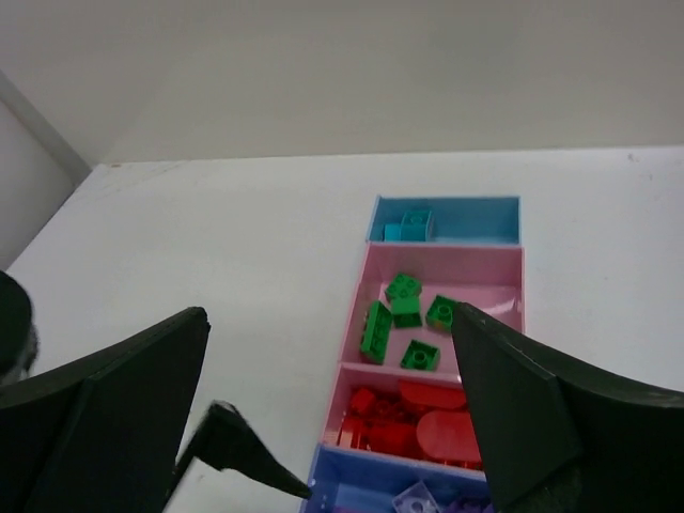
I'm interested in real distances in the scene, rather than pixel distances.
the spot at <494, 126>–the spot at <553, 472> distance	59.4 centimeters.
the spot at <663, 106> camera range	51.6 centimeters.
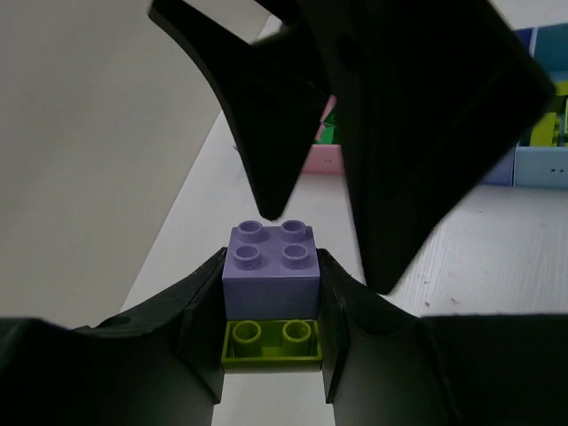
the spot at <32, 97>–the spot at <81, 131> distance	7.2 centimeters.
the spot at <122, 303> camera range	61.0 centimeters.
